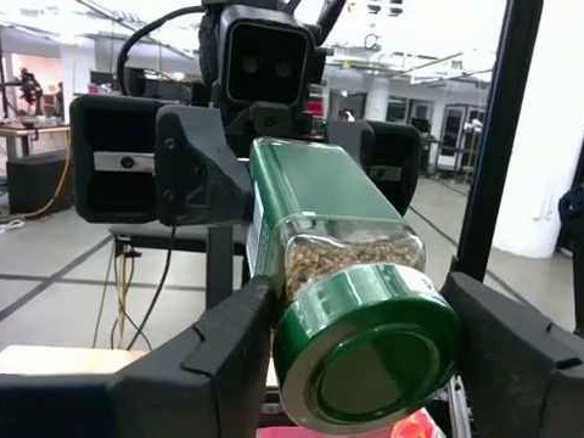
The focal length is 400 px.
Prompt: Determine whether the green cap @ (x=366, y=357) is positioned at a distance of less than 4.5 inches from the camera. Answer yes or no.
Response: Yes.

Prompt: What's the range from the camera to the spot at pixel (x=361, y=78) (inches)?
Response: 202.9 inches.

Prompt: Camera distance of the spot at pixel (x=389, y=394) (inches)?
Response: 3.4 inches.

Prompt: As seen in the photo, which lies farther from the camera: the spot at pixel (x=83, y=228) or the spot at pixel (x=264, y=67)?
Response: The spot at pixel (x=83, y=228).

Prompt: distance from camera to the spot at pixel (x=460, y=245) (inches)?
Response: 21.0 inches.

